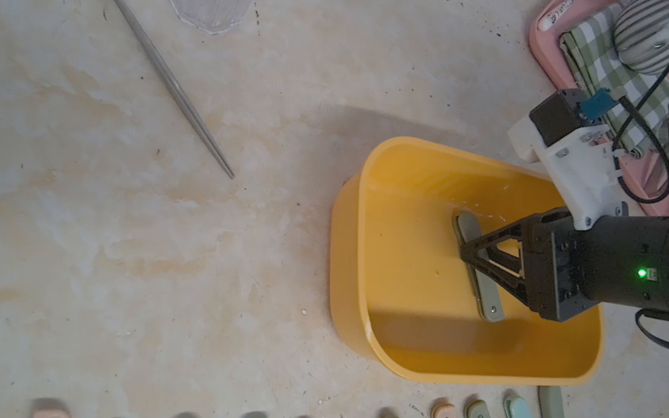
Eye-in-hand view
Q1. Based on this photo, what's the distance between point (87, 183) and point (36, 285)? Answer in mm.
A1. Estimated: 69 mm.

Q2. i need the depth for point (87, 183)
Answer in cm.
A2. That's 23.9 cm.

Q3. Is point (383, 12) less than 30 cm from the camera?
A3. No

